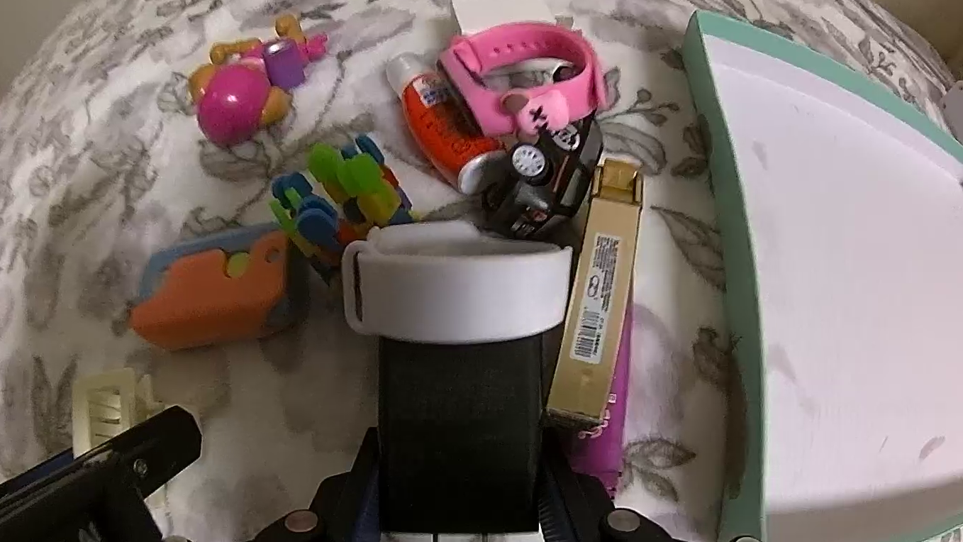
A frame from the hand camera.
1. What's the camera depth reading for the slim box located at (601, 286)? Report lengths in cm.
11.0
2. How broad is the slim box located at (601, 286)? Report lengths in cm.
1.6
